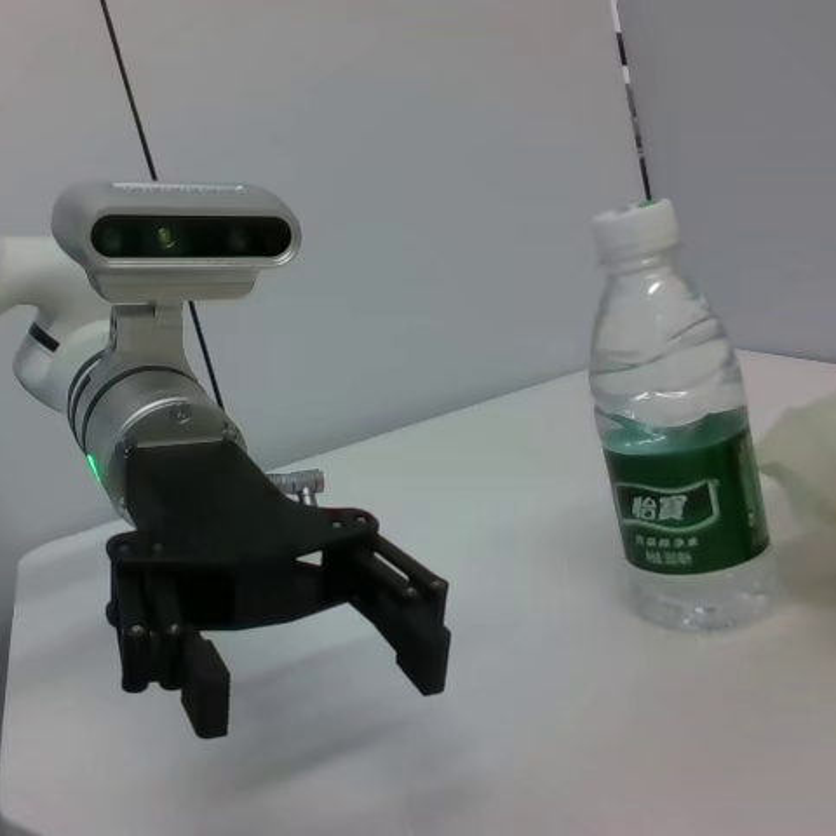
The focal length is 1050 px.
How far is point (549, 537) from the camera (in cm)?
58.8
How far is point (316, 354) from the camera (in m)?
0.89
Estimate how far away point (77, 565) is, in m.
0.76
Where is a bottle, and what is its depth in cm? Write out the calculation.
Location: (676, 455)
Edge pixels: (630, 207), (714, 629)
Size in pixels = sqrt((714 - 630)**2 + (629 - 207)**2) = 430 px
Actual size ~ 17.7 cm
Depth = focal length * actual size / size in pixels = 1050 * 17.7 / 430 = 43.2 cm
